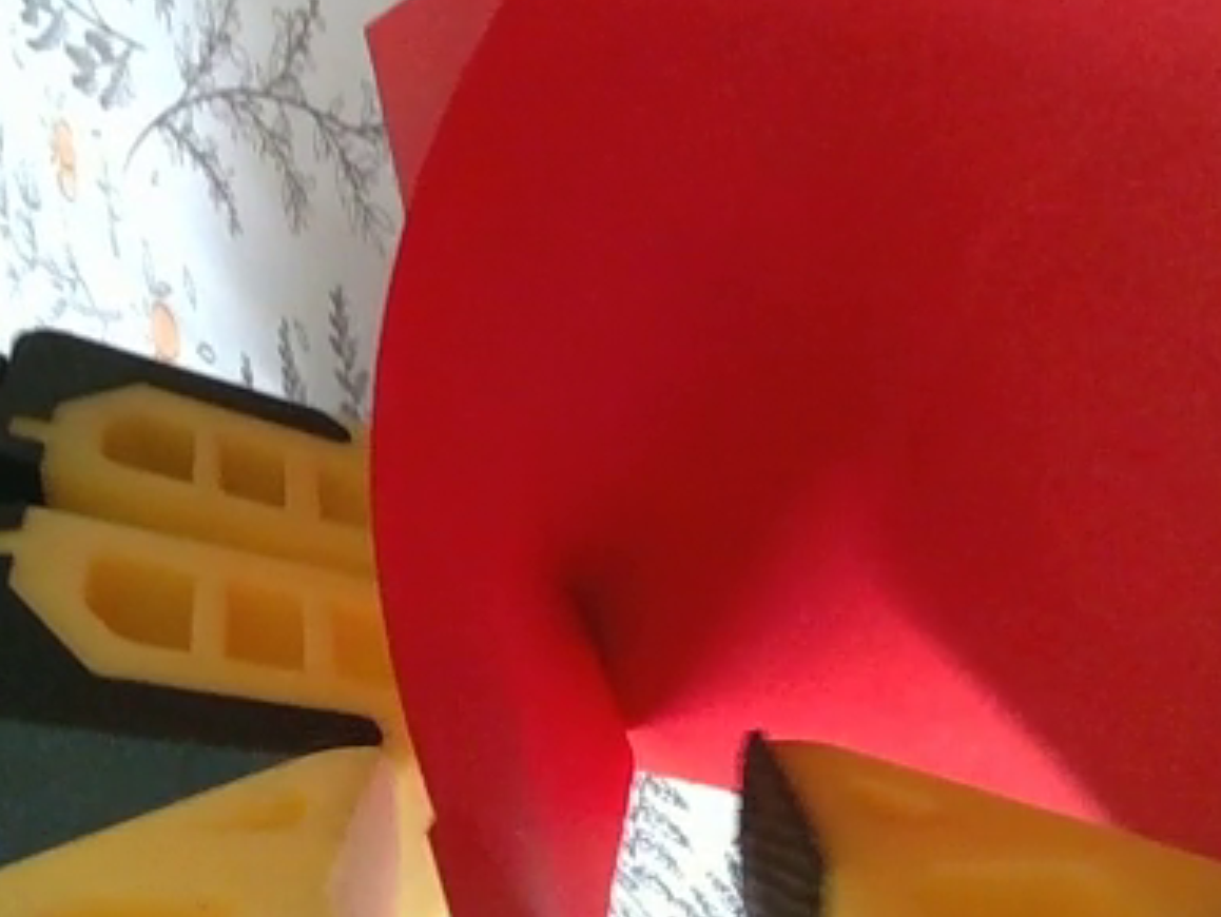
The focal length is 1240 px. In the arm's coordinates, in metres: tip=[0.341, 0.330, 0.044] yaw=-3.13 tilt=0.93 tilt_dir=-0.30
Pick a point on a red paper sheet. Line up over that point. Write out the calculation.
Red paper sheet: at (979, 311)
Going straight down, the gripper lands at: (820, 686)
Offset right in the picture ≈ 0.013 m
Offset up in the picture ≈ 0.035 m
Picture right, in the arm's axes = (cos(yaw), sin(yaw)) = (cos(-3.13), sin(-3.13)) = (-1.000, -0.012)
Picture up, in the arm's axes = (-sin(yaw), cos(yaw)) = (0.012, -1.000)
Move = offset right · picture right + offset up · picture up = 0.013 · (-1.000, -0.012) + 0.035 · (0.012, -1.000) = (-0.013, -0.035) m
Target = tip + move = (0.341, 0.330) + (-0.013, -0.035) = (0.328, 0.295) m
Distance to move = √((-0.013)² + (-0.035)²) = 0.037 m
Lined up before moving (within 0.02 m)? 0.037 ≥ 0.02, so no
